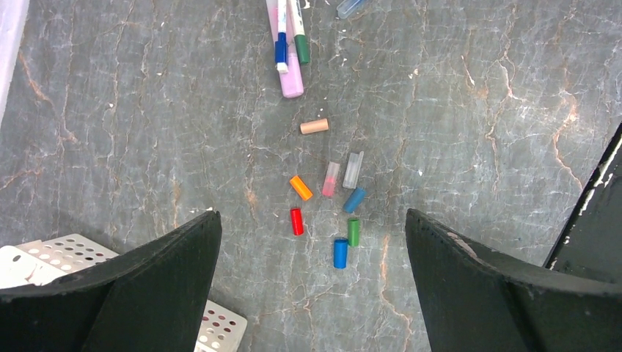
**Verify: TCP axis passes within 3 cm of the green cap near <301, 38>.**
No

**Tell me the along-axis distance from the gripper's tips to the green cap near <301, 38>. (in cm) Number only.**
25.8

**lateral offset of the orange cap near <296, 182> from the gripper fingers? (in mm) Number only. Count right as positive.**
-19

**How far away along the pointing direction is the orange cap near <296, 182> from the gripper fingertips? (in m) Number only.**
0.147

